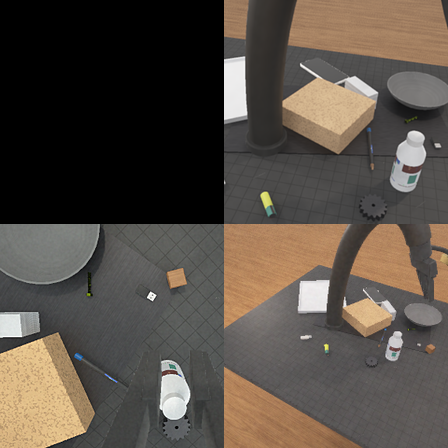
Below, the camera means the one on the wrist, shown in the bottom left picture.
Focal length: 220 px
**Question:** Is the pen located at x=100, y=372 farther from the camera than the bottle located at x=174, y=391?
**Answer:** yes

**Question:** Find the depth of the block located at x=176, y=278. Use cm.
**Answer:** 31.9 cm

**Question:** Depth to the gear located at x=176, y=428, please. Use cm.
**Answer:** 38.2 cm

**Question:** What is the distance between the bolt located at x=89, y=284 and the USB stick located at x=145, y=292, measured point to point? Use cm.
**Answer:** 9.2 cm

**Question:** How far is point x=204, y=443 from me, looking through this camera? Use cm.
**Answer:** 38.7 cm

